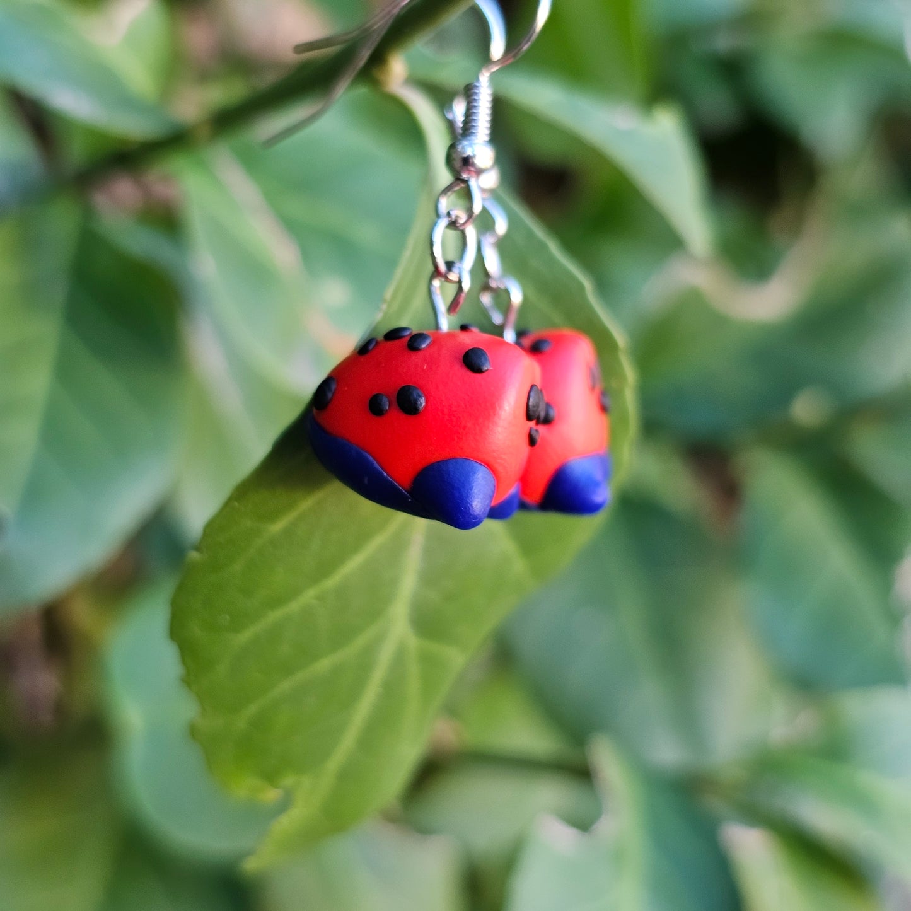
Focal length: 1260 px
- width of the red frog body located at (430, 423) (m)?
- 0.013 metres.
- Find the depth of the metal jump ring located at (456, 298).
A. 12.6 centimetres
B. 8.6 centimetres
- B
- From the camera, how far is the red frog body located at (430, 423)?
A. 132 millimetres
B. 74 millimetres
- B
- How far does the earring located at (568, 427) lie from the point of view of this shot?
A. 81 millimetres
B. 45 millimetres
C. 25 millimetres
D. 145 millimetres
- A
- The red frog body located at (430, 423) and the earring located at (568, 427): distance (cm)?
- 1.1 centimetres.
